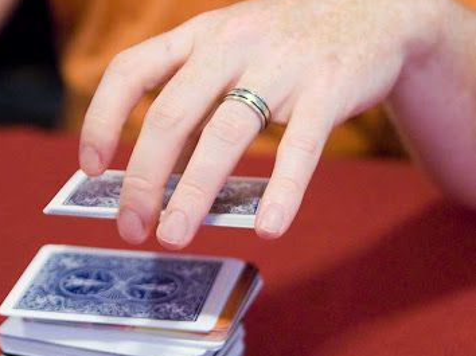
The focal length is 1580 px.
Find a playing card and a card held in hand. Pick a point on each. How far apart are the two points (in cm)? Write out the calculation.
Playing card: pixel (123, 289), depth ≈ 64.4 cm
Card held in hand: pixel (110, 186), depth ≈ 66.5 cm
Offset across the image ≈ 4.3 cm
Depth offset = 66.5 - 64.4 = 2.1 cm
Straight-line distance = sqrt(offset across the image^2 + depth offset^2) = sqrt(4.3^2 + 2.1^2) = 4.8 cm
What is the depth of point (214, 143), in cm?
60.9
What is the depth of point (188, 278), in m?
0.654
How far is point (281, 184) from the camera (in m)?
0.606
